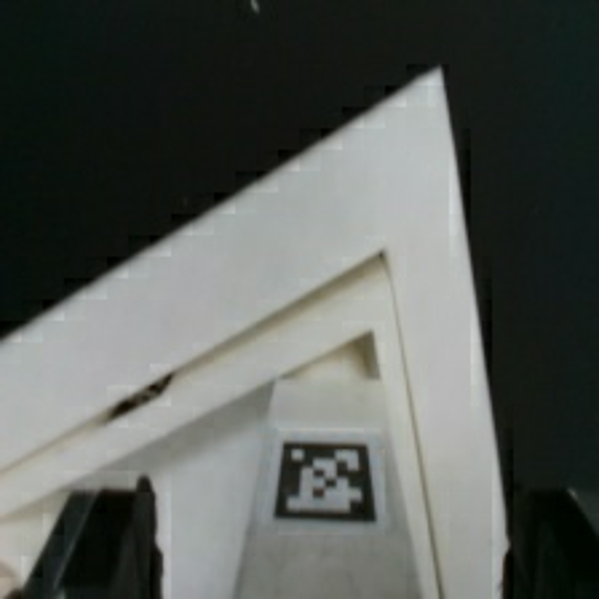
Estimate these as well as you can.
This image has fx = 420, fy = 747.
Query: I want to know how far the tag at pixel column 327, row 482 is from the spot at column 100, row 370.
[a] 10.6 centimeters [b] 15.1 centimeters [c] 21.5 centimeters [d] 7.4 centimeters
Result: [d]
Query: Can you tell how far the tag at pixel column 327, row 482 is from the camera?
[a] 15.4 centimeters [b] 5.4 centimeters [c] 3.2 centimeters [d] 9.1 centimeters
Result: [d]
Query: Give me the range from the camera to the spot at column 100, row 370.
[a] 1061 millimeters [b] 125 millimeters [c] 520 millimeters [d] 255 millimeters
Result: [b]
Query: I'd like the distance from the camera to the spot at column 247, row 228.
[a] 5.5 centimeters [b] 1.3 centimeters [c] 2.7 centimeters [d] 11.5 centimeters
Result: [d]
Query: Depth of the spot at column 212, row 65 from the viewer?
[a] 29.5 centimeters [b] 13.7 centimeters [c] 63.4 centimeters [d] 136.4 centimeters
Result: [b]
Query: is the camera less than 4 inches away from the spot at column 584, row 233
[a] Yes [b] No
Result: [b]
